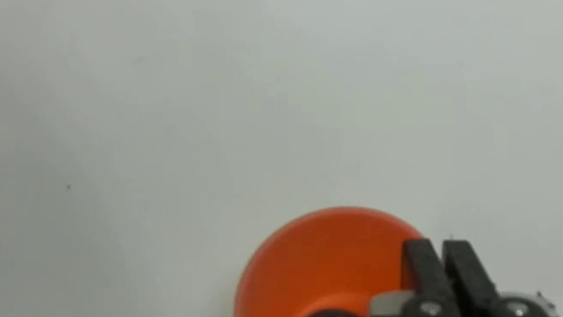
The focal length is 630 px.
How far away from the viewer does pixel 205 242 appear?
243 mm

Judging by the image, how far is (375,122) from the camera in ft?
0.816

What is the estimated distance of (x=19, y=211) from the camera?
0.236 metres

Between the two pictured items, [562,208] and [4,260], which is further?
[562,208]

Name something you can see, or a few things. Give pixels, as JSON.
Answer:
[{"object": "red-orange cup", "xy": [316, 268]}]

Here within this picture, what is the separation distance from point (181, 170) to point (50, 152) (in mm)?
47

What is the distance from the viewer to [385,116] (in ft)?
0.817

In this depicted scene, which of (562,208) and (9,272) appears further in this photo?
(562,208)

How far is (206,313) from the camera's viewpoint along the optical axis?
245 millimetres

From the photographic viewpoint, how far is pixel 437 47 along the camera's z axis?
0.250 metres

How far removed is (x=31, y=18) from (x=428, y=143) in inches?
6.12

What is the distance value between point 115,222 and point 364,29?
0.121m

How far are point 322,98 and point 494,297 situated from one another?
132mm

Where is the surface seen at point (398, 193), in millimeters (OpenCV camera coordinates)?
(47, 14, 251)

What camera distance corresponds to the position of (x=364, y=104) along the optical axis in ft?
0.813

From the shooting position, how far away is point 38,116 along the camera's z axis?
0.771ft

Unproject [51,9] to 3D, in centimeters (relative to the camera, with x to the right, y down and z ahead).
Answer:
(-8.2, -5.3, 23.4)

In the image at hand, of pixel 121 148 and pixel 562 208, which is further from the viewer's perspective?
pixel 562 208
